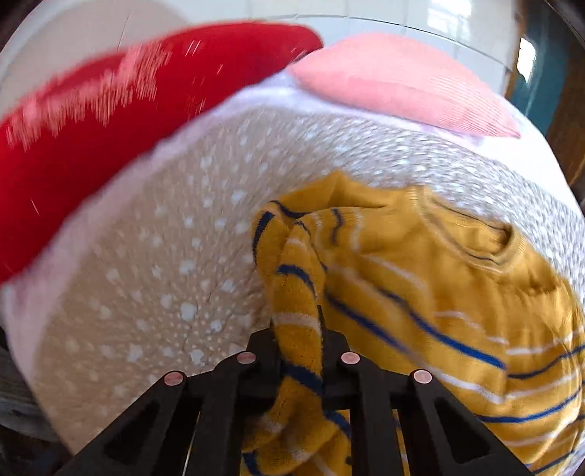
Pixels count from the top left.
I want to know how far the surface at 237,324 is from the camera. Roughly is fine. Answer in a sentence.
Looking through the camera, the surface at 237,324 is about 174 mm away.
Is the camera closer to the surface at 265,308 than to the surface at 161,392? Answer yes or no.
No.
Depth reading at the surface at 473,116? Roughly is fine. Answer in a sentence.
The z-distance from the camera to the surface at 473,116 is 262 mm.
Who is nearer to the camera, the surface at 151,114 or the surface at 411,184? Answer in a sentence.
From the camera's viewpoint, the closer of the surface at 151,114 and the surface at 411,184 is the surface at 411,184.
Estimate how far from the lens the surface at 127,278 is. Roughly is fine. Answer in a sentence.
The camera depth at the surface at 127,278 is 202 mm.
